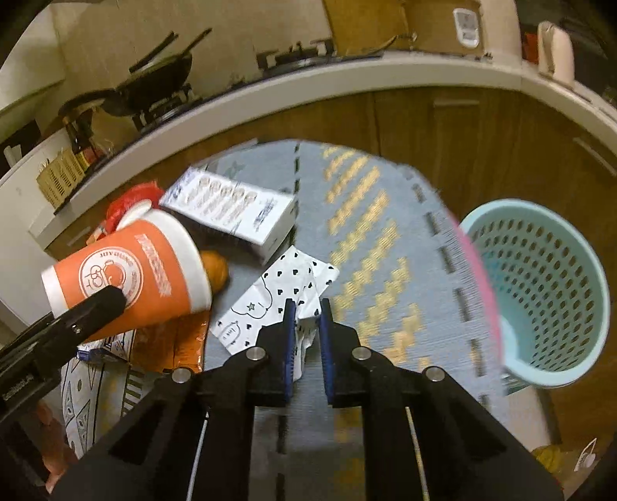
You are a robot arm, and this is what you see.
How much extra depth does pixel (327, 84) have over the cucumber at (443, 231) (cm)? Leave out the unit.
no cucumber in this image
Is the dotted white wrapper further back in the scene than pixel (209, 224)?
no
Where in the image do you see an orange cup, and how far from the camera (in cm)?
(129, 269), 12 cm
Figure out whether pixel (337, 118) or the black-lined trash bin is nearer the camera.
black-lined trash bin not found
Identify whichever of pixel (309, 77) and pixel (140, 278) lies farther from the camera.
pixel (309, 77)
Please tell me whether pixel (457, 112) or pixel (423, 233) is farther from the camera.
pixel (457, 112)
